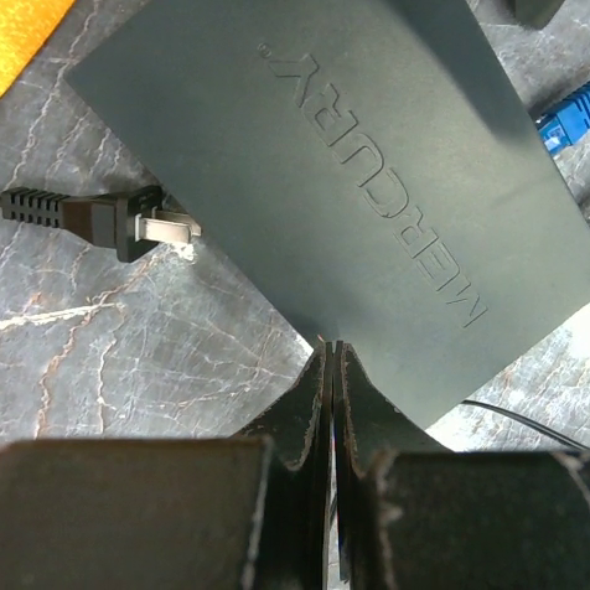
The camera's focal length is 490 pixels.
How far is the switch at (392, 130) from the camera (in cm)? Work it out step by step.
True size ≈ 9.8 cm
Opposite edges: (240, 269), (488, 43)
Apparent size = √((488 - 240)² + (269 - 43)²) = 336 px
Depth = focal length · true size / apparent size = 490 · 9.8 / 336 = 14.3 cm
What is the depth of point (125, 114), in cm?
13.1
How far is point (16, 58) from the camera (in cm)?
13.6
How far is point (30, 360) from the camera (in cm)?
17.0
